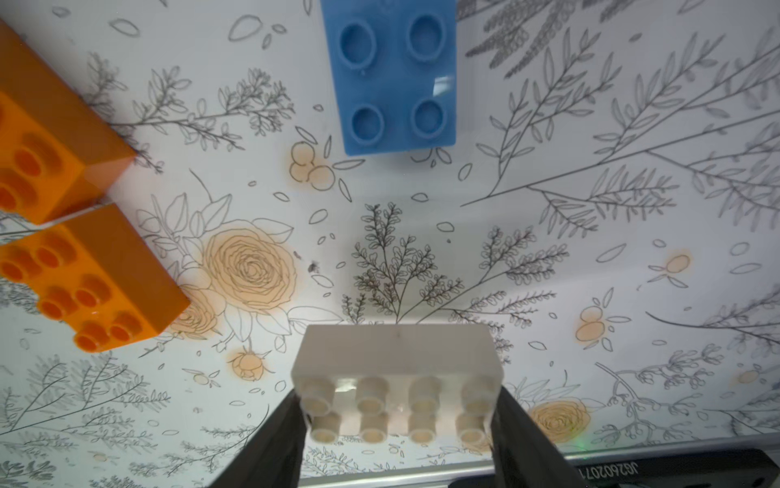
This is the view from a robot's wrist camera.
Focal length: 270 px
**Question:** If the robot picked up the blue brick at (391, 39) and carried it to the orange brick at (101, 283), would that object end up farther from the camera or closer to it than where it started?
**Answer:** farther

**Question:** Which direction, right or left, gets the orange brick at (101, 283) over to the blue brick at (391, 39)?
**Answer:** right

**Question:** Hey, in this wrist-cam shot, is the blue brick at (391, 39) down or up from the orange brick at (101, 283)?
**Answer:** up

